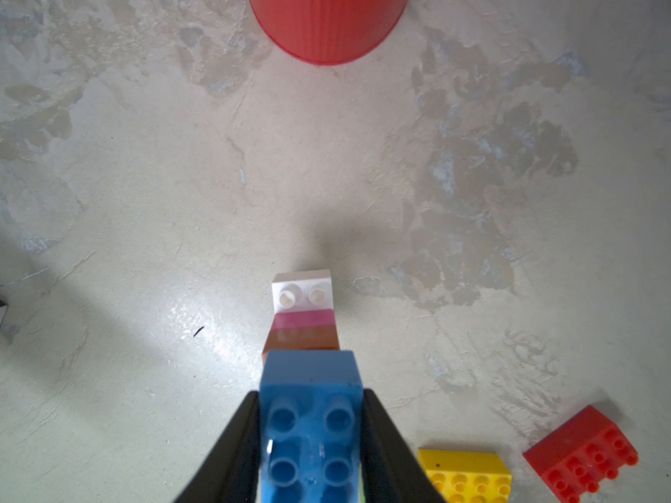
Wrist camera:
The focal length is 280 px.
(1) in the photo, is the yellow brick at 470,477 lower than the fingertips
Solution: Yes.
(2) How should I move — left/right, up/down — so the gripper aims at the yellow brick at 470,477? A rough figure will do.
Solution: Shift 5 inches to the right and 6 inches down.
